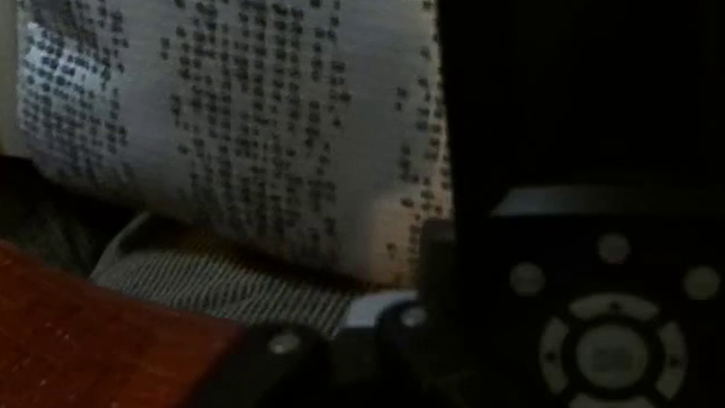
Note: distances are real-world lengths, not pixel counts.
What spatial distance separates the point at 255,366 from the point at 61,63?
38.7 centimetres

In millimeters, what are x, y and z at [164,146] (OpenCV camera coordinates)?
(-99, -30, 430)

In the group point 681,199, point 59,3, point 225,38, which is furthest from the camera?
point 59,3

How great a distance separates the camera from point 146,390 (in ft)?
1.145

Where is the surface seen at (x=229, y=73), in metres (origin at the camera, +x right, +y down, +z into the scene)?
(-0.061, -0.062, 0.394)

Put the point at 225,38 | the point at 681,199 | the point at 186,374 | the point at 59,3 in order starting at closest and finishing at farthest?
the point at 681,199 → the point at 186,374 → the point at 225,38 → the point at 59,3

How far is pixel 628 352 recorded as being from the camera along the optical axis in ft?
0.480

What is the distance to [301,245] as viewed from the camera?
424 millimetres

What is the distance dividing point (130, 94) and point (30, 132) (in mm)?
90

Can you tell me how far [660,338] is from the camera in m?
0.144

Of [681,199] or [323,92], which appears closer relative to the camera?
[681,199]

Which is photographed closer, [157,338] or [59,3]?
[157,338]

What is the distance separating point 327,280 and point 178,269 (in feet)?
0.307

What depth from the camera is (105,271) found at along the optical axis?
534 millimetres

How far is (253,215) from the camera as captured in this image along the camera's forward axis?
0.426 m

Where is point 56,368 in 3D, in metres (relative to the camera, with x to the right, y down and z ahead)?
(-0.122, 0.066, 0.352)

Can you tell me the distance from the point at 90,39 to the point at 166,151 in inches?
2.70

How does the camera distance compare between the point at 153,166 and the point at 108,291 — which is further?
the point at 153,166

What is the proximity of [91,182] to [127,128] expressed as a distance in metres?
0.056

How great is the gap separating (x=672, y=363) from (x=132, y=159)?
13.86 inches

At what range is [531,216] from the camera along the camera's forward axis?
0.463 ft

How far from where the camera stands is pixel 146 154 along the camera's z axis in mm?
439

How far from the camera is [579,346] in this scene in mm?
147
